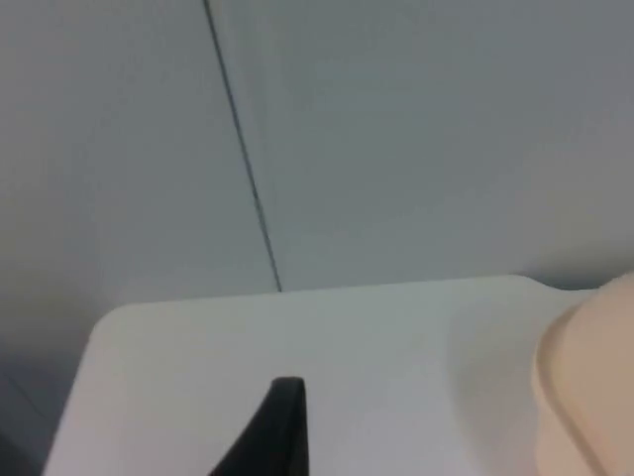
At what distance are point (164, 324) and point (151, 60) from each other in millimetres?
310

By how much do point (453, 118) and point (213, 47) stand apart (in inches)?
8.28

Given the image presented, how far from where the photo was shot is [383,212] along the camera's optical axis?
609 mm

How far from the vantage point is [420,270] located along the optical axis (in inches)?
26.41

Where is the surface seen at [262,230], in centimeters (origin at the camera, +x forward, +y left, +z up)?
(62.4, 6.1, 1.9)

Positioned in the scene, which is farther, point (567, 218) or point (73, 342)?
point (73, 342)

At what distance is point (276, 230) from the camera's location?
24.62 inches

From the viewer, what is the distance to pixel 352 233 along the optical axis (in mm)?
630

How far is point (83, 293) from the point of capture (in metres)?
0.693

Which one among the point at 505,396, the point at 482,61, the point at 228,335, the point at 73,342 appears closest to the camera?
the point at 482,61

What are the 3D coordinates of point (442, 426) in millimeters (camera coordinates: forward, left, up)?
(559, -111, -163)

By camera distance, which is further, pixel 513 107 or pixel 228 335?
pixel 228 335

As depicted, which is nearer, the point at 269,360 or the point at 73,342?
the point at 269,360

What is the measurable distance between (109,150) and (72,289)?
0.212 metres

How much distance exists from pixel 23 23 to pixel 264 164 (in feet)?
0.723

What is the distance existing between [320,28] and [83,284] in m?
0.397

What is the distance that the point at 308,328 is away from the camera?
2.158ft

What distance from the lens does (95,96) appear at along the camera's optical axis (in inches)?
20.11

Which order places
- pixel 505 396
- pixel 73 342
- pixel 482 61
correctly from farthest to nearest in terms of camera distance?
pixel 73 342
pixel 505 396
pixel 482 61

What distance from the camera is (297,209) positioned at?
60.5cm

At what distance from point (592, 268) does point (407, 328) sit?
8.56 inches

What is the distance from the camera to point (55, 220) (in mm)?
612

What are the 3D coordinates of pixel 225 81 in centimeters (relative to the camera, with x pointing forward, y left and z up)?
(50.0, 7.8, 13.7)
